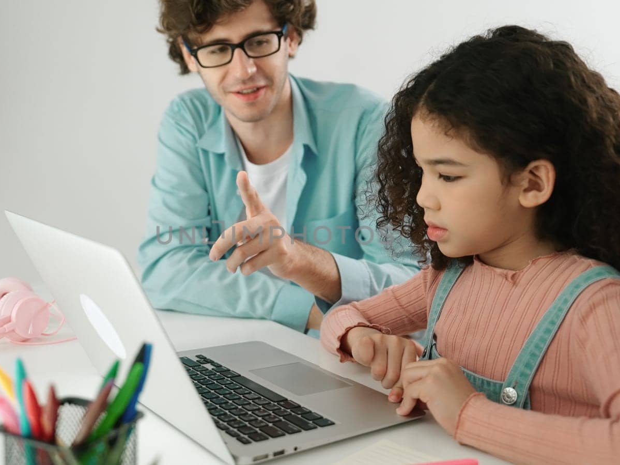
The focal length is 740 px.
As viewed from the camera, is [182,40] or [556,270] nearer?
[556,270]

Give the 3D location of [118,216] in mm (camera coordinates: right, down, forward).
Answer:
(-630, -53, 2413)

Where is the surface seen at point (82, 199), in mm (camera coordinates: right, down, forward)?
(-721, -104, 2330)

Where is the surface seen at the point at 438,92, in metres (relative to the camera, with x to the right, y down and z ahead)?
(0.15, -0.17, 0.90)

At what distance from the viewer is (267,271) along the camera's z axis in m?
1.64

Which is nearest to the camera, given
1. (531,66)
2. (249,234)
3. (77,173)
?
(531,66)

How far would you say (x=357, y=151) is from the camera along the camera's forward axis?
65.3 inches

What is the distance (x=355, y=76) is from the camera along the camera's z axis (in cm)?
270

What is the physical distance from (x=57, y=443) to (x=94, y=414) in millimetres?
28

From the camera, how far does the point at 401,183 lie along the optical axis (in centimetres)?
112

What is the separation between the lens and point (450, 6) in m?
2.84

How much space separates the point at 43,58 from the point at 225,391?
64.6 inches

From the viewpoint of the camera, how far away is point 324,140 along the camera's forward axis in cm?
167

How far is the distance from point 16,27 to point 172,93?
1.70ft

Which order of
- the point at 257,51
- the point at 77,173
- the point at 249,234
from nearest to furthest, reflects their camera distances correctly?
the point at 249,234 → the point at 257,51 → the point at 77,173

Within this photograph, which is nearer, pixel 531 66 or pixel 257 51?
pixel 531 66

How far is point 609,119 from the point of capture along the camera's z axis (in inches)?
34.2

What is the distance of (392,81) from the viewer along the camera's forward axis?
2792mm

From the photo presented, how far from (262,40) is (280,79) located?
0.10m

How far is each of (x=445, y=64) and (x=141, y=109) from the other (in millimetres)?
1616

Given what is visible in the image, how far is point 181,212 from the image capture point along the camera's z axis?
161cm

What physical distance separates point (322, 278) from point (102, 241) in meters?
1.26

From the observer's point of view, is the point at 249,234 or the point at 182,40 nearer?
the point at 249,234
